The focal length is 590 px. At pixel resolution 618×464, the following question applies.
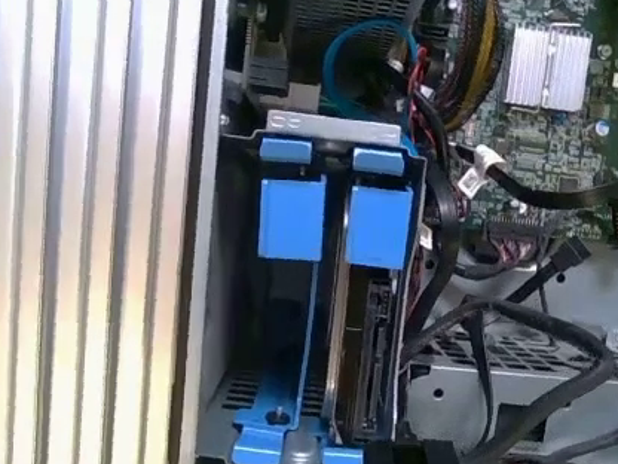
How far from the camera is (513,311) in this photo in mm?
326

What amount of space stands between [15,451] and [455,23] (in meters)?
0.359

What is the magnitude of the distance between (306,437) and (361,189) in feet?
0.320

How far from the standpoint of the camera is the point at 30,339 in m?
0.357

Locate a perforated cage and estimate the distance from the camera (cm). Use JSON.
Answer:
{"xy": [581, 396], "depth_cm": 25.4}

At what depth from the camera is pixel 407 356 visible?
25.6cm

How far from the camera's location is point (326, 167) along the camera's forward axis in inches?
7.96

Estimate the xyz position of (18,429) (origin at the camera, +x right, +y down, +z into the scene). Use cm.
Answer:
(-17.5, 11.9, 35.9)

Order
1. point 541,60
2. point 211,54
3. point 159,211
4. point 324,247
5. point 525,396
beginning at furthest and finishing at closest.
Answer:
point 159,211
point 541,60
point 525,396
point 324,247
point 211,54

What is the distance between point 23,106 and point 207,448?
0.790 ft

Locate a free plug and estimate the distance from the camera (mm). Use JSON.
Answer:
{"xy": [569, 256], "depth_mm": 303}

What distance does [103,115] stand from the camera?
0.352 metres

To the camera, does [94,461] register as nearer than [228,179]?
No

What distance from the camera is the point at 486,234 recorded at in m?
0.326

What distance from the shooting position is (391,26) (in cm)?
24.2

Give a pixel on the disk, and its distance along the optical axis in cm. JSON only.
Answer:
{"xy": [369, 342], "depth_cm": 20.3}

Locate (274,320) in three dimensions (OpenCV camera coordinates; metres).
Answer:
(-0.020, 0.052, 0.346)

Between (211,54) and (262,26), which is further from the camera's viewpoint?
(262,26)

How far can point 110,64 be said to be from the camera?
1.153ft

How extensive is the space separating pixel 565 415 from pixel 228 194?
0.595 ft
